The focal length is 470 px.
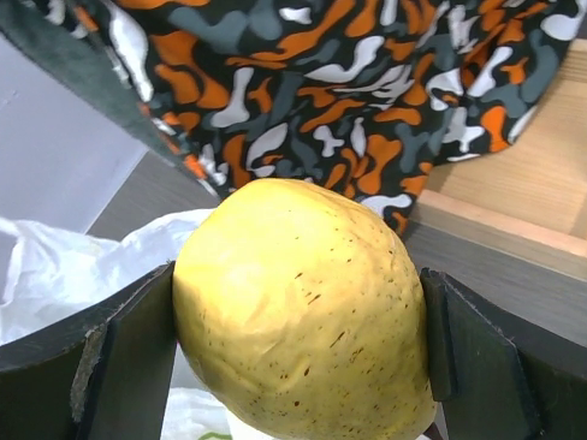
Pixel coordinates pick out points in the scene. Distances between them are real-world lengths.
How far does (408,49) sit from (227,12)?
0.16m

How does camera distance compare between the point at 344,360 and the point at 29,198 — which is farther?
the point at 29,198

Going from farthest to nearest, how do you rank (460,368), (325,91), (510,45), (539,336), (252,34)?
1. (510,45)
2. (325,91)
3. (252,34)
4. (460,368)
5. (539,336)

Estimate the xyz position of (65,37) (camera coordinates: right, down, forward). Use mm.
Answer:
(-179, -143, 378)

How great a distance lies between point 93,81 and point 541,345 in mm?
411

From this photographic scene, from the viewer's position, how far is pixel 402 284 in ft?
0.40

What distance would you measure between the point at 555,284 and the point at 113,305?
1.393ft

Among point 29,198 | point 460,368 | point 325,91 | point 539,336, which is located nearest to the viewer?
point 539,336

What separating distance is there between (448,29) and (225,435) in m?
0.38

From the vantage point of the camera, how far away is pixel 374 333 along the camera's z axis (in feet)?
0.38

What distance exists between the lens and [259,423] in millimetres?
123

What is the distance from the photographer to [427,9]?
0.37m

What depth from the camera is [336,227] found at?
0.12 m

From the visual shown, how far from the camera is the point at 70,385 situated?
0.08m

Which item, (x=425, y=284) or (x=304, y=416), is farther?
(x=425, y=284)

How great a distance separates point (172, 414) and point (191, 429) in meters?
0.02

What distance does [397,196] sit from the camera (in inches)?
18.50

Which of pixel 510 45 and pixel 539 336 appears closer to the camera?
pixel 539 336

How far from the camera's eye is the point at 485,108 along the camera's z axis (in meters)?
0.49

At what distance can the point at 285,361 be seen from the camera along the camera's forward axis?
0.364 ft

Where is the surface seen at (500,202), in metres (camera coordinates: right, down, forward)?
(0.214, -0.018, 0.475)

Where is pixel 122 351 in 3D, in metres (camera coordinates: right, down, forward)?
(-0.034, 0.026, 0.095)

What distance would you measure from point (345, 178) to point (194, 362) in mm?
383
